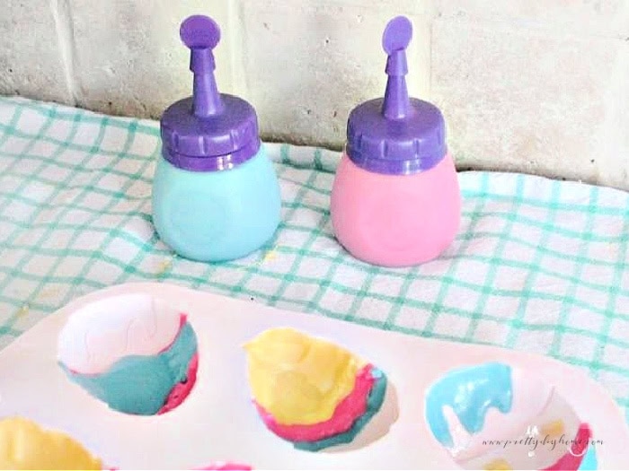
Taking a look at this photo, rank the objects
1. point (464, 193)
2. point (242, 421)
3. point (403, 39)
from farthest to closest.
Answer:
point (464, 193) > point (403, 39) > point (242, 421)

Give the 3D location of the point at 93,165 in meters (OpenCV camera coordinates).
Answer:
(-0.15, -0.05, 0.70)

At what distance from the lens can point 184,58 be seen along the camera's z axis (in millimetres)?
688

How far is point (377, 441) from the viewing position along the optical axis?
427 millimetres

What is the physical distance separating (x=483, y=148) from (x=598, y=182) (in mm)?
75

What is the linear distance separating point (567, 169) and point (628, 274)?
10 cm

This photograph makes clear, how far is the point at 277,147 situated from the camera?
68 centimetres

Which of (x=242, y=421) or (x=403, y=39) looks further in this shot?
(x=403, y=39)

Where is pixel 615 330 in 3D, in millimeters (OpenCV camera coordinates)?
(158, 50, 531)

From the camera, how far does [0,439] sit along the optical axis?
439 mm

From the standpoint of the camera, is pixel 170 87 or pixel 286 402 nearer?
pixel 286 402

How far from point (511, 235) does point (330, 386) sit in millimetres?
180

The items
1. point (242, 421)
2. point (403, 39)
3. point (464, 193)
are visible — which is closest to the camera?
point (242, 421)

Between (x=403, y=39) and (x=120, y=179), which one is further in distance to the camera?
(x=120, y=179)

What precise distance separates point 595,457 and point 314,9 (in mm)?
339

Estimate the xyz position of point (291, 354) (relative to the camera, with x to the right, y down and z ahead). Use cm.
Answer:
(-1, 6, 49)

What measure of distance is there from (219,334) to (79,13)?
315mm

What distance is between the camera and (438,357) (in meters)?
0.47

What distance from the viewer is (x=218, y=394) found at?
45cm

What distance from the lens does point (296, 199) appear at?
0.65 metres

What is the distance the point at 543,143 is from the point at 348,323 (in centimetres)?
22

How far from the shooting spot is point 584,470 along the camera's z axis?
0.41 m

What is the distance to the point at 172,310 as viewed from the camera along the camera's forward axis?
50cm
